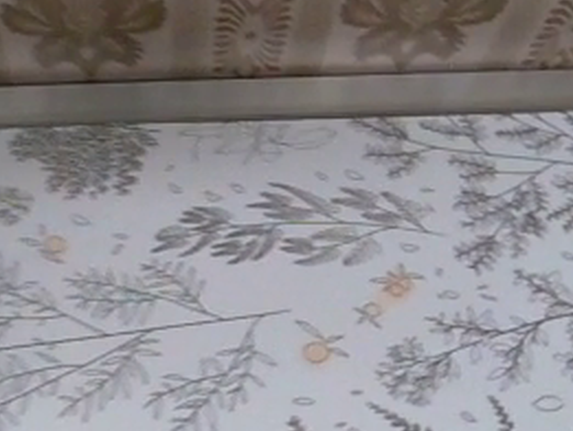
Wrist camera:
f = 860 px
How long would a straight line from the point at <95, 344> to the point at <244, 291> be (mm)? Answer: roughly 60mm
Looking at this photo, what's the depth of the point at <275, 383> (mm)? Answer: roughly 313mm
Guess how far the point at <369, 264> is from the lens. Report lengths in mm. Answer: roughly 340mm
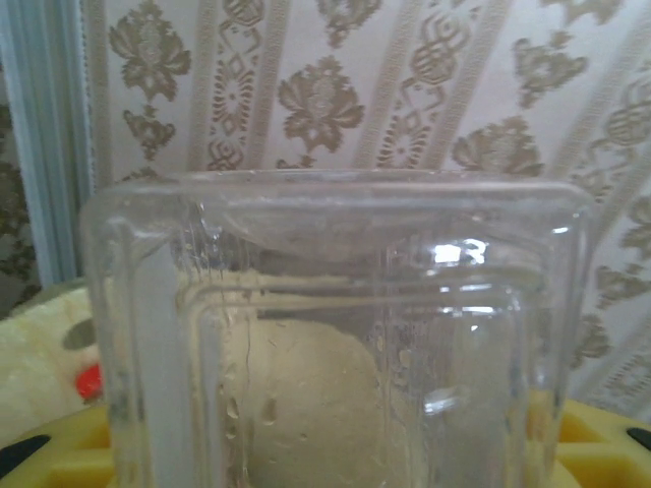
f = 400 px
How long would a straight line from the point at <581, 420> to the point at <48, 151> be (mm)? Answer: roughly 410mm
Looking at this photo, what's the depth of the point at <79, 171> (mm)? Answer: roughly 365mm
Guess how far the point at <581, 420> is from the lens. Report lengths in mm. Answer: roughly 66mm
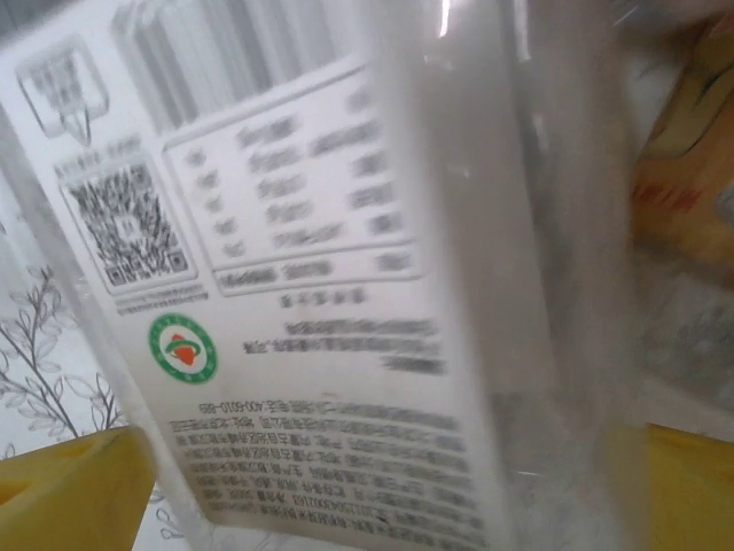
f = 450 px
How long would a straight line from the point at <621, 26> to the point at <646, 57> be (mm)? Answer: roughly 12mm
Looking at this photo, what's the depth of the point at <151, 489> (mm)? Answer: roughly 94mm
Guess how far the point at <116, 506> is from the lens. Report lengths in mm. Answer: roughly 81mm
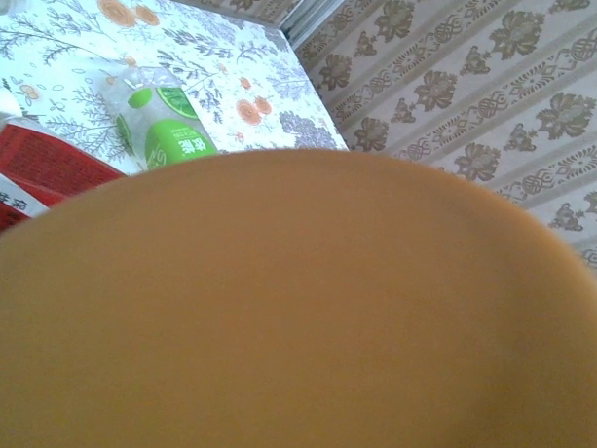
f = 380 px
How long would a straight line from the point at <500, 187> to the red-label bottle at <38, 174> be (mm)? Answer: roughly 621mm
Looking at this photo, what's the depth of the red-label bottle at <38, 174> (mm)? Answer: roughly 218mm
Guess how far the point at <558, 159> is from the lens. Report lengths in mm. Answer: roughly 560mm
